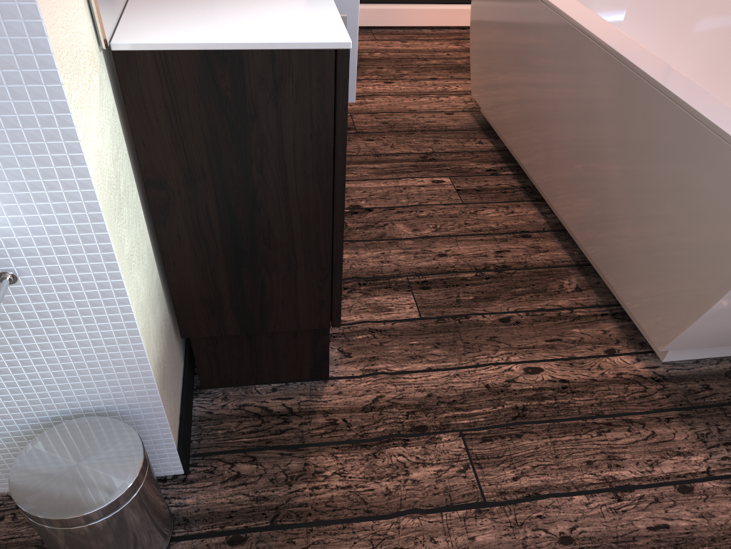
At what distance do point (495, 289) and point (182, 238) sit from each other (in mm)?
1053

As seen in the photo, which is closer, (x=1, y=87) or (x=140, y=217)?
(x=1, y=87)

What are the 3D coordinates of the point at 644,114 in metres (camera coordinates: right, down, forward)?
(0.69, -0.46, 1.57)

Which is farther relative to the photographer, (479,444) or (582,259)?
(582,259)

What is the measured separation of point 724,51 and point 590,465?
5.43 feet

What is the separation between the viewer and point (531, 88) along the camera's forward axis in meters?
2.22

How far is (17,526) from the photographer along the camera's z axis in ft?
4.27

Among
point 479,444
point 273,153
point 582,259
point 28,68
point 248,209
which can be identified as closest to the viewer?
point 28,68

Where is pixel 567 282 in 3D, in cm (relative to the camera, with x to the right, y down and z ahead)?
(64, -6, 200)

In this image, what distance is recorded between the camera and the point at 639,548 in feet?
4.36

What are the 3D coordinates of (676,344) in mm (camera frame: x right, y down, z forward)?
(782, 111, 1591)

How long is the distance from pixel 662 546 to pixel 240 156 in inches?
45.9

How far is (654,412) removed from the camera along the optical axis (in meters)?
1.60

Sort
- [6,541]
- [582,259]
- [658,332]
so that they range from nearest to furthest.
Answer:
[6,541], [658,332], [582,259]

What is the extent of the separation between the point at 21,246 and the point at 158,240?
335mm

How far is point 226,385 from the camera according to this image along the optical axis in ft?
5.24

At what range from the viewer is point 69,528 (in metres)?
1.03

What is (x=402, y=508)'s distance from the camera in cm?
137

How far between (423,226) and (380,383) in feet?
2.50

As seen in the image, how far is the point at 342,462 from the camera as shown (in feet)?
4.76

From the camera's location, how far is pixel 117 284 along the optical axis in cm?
98

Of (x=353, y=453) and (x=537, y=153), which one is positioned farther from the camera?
(x=537, y=153)

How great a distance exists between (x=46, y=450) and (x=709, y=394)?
1556 mm
